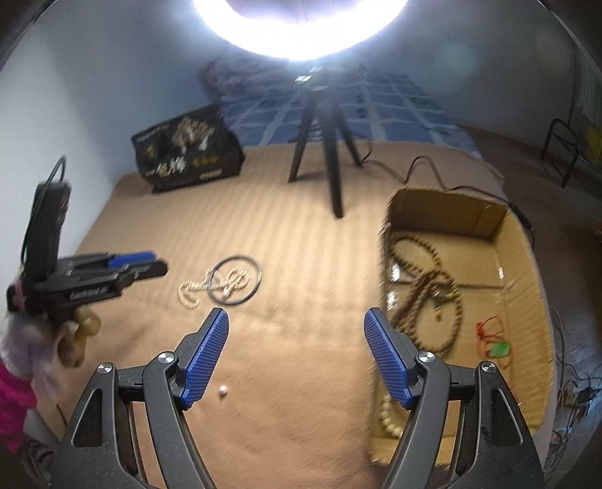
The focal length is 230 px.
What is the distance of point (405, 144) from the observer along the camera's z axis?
40.6 cm

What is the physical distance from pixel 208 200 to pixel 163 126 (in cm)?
18.9

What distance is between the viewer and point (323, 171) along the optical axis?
1.272 ft

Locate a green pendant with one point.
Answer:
(500, 350)

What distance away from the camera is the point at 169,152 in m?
0.393

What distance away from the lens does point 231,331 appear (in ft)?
0.779

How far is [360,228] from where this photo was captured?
0.296 m

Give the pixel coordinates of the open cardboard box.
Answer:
(500, 241)

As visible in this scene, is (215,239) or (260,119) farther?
(260,119)

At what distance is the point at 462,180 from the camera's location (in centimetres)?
32.0

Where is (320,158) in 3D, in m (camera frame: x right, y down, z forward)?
(0.045, -0.172, 0.414)

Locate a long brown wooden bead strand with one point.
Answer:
[425,286]

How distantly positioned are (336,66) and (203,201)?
82.6 centimetres

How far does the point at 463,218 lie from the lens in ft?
0.753

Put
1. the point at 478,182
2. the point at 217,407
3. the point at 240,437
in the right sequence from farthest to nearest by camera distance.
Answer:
1. the point at 478,182
2. the point at 217,407
3. the point at 240,437

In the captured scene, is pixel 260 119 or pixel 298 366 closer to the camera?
pixel 298 366

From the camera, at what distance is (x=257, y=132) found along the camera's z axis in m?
0.581

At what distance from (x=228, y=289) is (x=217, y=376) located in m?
0.106

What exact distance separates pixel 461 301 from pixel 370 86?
3.145 feet

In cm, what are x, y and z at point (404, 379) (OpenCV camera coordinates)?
(3.7, 4.5, 6.5)
